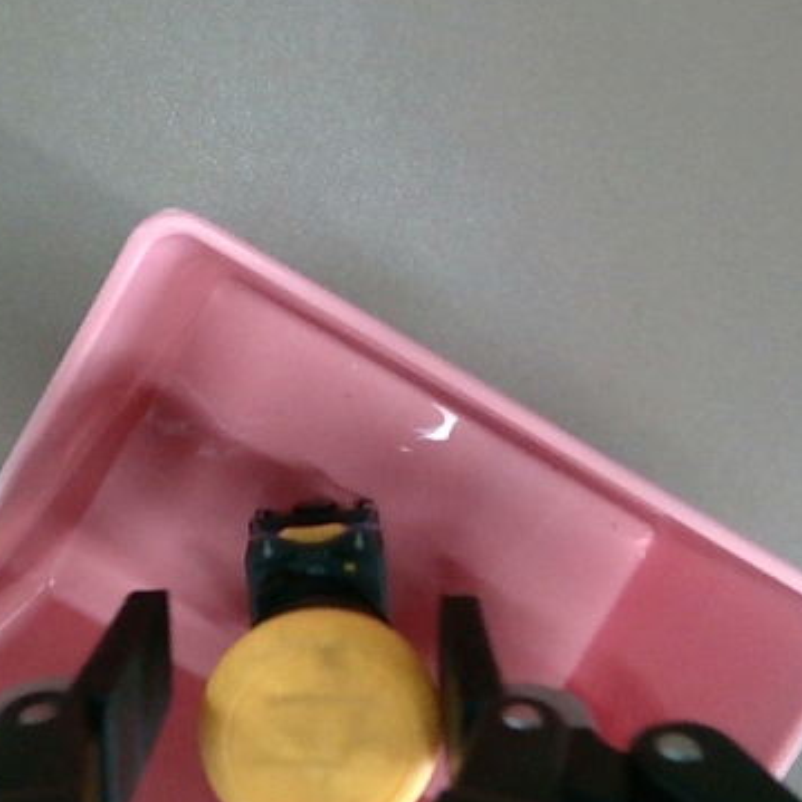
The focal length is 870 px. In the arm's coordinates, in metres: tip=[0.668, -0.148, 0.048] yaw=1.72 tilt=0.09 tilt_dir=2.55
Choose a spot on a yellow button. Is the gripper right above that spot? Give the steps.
Yellow button: at (316, 724)
Spot straight below the gripper: (308, 644)
Gap right in the image ≈ 0.001 m
Gap up in the image ≈ 0.000 m
Image right, in the arm's axes = (cos(yaw), sin(yaw)) = (cos(1.72), sin(1.72)) = (-0.149, 0.989)
Image up, in the arm's axes = (-sin(yaw), cos(yaw)) = (-0.989, -0.149)
Move = gap right × image right + gap up × image up = 0.001 × (-0.149, 0.989) + 0.000 × (-0.989, -0.149) = (0.000, 0.001) m
New position = tip + move = (0.668, -0.148) + (0.000, 0.001) = (0.668, -0.147) m
Length of the move = √(0.000² + 0.001²) = 0.001 m
Lined up (within 0.02 m)? 0.001 < 0.02, so yes
